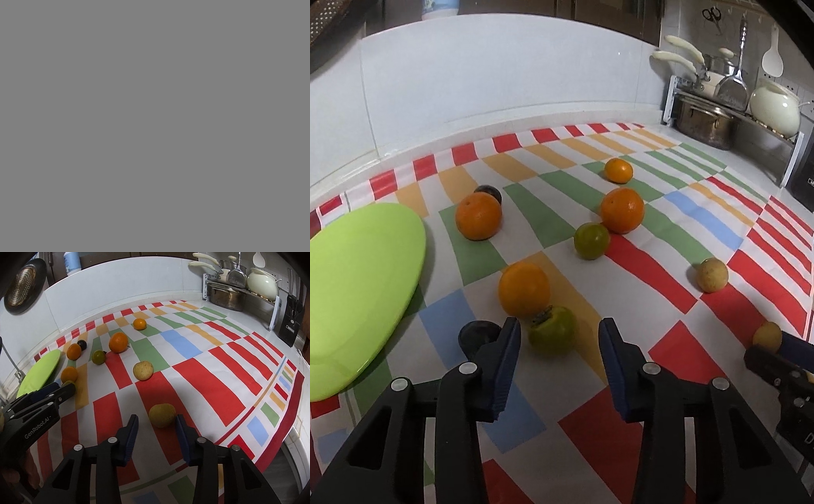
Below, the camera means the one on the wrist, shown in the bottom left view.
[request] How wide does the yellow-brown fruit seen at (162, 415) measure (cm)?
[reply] approximately 2.8 cm
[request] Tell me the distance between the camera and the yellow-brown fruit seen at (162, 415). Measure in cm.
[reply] approximately 11.5 cm
